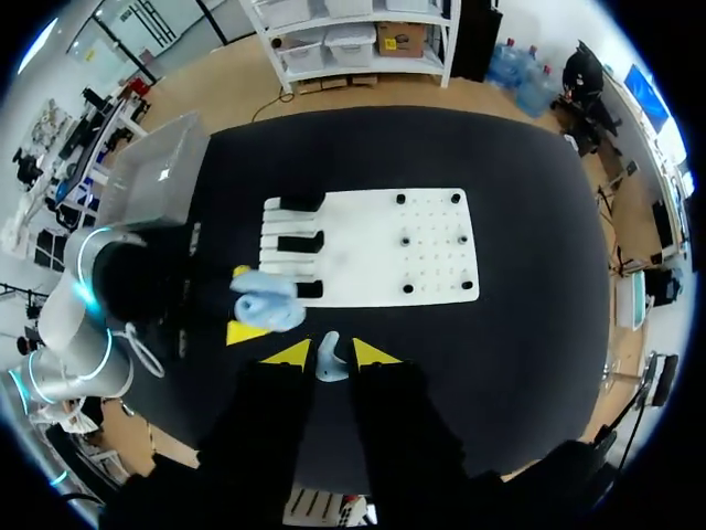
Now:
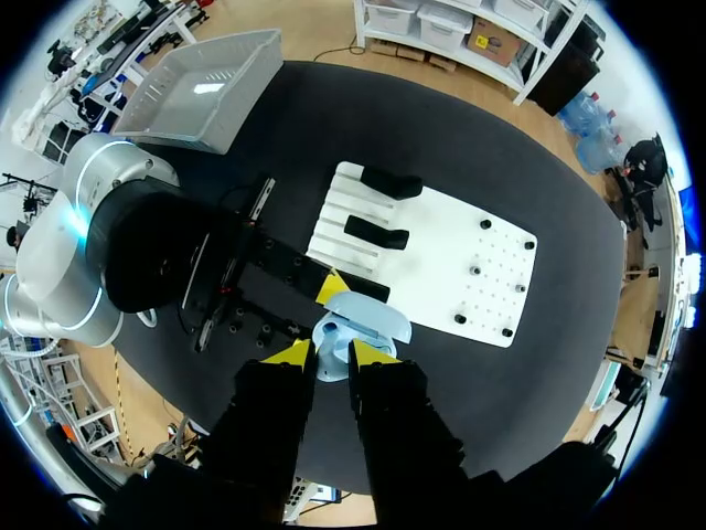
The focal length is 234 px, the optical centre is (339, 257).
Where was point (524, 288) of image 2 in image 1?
[467, 237]
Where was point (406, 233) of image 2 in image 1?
[321, 233]
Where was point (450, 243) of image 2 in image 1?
[373, 227]
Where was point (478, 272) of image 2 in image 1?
[407, 241]
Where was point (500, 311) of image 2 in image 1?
[450, 269]
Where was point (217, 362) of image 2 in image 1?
[220, 395]
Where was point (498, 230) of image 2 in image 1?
[416, 199]
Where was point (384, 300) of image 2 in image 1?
[319, 291]
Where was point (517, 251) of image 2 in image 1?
[446, 208]
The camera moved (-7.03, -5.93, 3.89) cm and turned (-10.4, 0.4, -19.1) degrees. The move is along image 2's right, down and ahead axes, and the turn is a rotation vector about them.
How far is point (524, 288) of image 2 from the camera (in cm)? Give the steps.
Match in image 1: (467, 237)
Lens distortion: too large to triangulate
Estimated depth ≈ 23.0 cm
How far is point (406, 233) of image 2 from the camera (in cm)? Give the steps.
Match in image 1: (321, 233)
Lens distortion: small
Without the rotation = (321, 233) rotated by (10.4, -0.4, 19.1) degrees = (335, 184)
Parallax in x = 335 − 406 = -71 px
Pixels from centre = 335 − 339 = -4 px
Depth = (focal length × move right − pixels from centre × move ahead) / parallax = (234 × (-7.03) − (-4) × 3.89) / (-71) = (-1645.02 − (-15.56)) / (-71) = -1629.46 / (-71) = 23.0 cm
